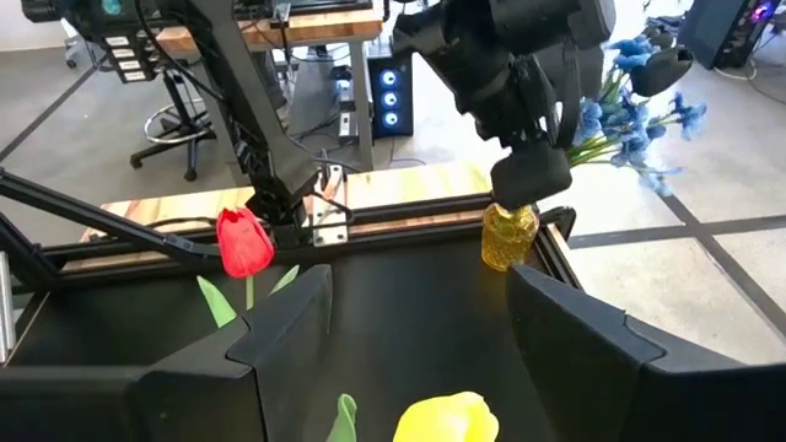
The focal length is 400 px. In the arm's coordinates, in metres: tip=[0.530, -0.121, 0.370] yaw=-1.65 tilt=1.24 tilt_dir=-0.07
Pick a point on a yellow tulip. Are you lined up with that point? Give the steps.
Yellow tulip: at (455, 418)
Where the gripper would land, going straight down: (424, 415)
Gap right in the picture ≈ 0.010 m
Gap up in the picture ≈ -0.004 m
Picture right, in the arm's axes = (cos(yaw), sin(yaw)) = (cos(-1.65), sin(-1.65)) = (-0.079, -0.997)
Picture up, in the arm's axes = (-sin(yaw), cos(yaw)) = (0.997, -0.079)
Move = gap right * picture right + gap up * picture up = 0.010 * (-0.079, -0.997) + (-0.004) * (0.997, -0.079) = (-0.005, -0.010) m
Target = tip + move = (0.530, -0.121) + (-0.005, -0.010) = (0.525, -0.131) m
Distance to move = sqrt((-0.005)^2 + (-0.010)^2) = 0.011 m
Lined up (within 0.02 m)? 0.011 < 0.02, so yes
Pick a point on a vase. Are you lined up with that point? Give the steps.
Vase: at (509, 226)
Where the gripper would land, going straight down: (424, 415)
Gap right in the picture ≈ 0.129 m
Gap up in the picture ≈ 0.315 m
Picture right, in the arm's axes = (cos(yaw), sin(yaw)) = (cos(-1.65), sin(-1.65)) = (-0.079, -0.997)
Picture up, in the arm's axes = (-sin(yaw), cos(yaw)) = (0.997, -0.079)
Move = gap right * picture right + gap up * picture up = 0.129 * (-0.079, -0.997) + 0.315 * (0.997, -0.079) = (0.304, -0.153) m
Target = tip + move = (0.530, -0.121) + (0.304, -0.153) = (0.834, -0.274) m
Distance to move = sqrt(0.304^2 + (-0.153)^2) = 0.340 m
Lined up (within 0.02 m)? 0.340 >= 0.02, so no
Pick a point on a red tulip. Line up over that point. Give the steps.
Red tulip: at (243, 241)
Where the gripper would land, going straight down: (424, 415)
Gap right in the picture ≈ -0.108 m
Gap up in the picture ≈ 0.113 m
Picture right, in the arm's axes = (cos(yaw), sin(yaw)) = (cos(-1.65), sin(-1.65)) = (-0.079, -0.997)
Picture up, in the arm's axes = (-sin(yaw), cos(yaw)) = (0.997, -0.079)
Move = gap right * picture right + gap up * picture up = -0.108 * (-0.079, -0.997) + 0.113 * (0.997, -0.079) = (0.121, 0.099) m
Target = tip + move = (0.530, -0.121) + (0.121, 0.099) = (0.651, -0.022) m
Distance to move = sqrt(0.121^2 + 0.099^2) = 0.156 m
Already lined up (within 0.02 m)? 0.156 >= 0.02, so no
